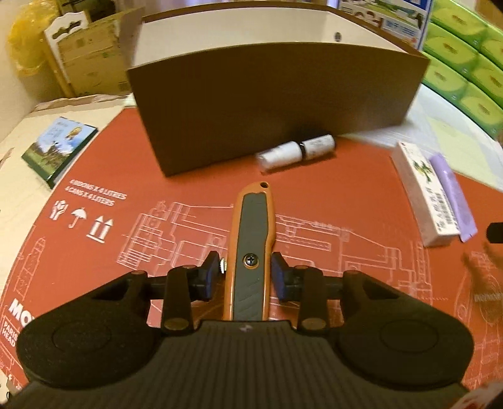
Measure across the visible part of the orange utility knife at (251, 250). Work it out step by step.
Actual span ≈ 2.8 cm
Edges: (228, 249), (271, 252)
Apparent span = √((271 − 228)² + (252 − 249)²) = 43 px
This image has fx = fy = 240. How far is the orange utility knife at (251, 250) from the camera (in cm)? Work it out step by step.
Distance = focal length × actual span ÷ apparent span = 240 × 2.8 ÷ 43 = 15.6 cm
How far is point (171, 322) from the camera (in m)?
0.062
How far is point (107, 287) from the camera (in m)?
0.076
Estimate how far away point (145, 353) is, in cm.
4.6
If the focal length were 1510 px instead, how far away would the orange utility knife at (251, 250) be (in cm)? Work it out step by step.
Distance = focal length × actual span ÷ apparent span = 1510 × 2.8 ÷ 43 = 98.3 cm
